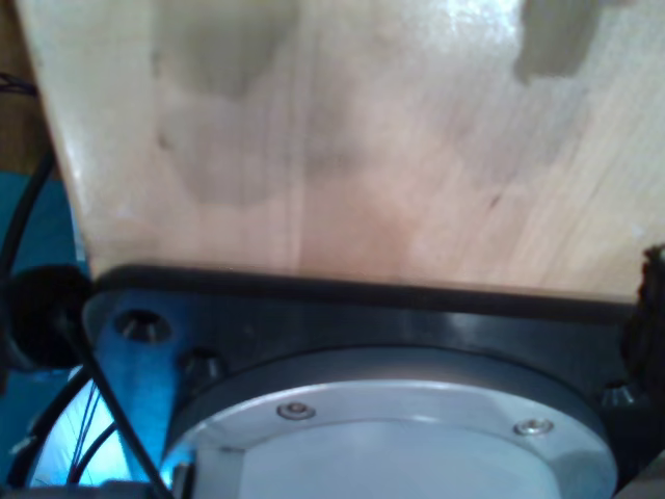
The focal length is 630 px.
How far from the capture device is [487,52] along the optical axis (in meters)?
0.096

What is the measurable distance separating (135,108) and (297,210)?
0.111 feet

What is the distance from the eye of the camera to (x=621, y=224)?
0.395 feet

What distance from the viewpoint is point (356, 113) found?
0.342 ft

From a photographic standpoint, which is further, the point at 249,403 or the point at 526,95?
the point at 249,403

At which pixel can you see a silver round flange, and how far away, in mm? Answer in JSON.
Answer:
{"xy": [416, 438], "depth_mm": 136}

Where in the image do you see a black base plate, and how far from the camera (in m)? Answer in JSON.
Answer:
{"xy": [364, 313], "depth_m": 0.134}

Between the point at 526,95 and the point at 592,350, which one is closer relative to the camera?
the point at 526,95

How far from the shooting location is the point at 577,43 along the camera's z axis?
95mm

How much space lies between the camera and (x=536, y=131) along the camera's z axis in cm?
10.6

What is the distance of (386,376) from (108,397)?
62 millimetres

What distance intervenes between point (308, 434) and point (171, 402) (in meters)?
0.039

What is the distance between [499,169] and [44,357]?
0.106 m

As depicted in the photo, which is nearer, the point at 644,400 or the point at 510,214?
the point at 510,214

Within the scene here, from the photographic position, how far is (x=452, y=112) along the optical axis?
104 mm

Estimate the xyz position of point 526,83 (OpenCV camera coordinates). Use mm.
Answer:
(31, -27, 100)

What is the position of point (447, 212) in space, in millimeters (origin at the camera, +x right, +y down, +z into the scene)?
(22, -8, 120)

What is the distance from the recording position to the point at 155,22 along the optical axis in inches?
3.71

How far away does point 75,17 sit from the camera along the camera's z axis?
94mm
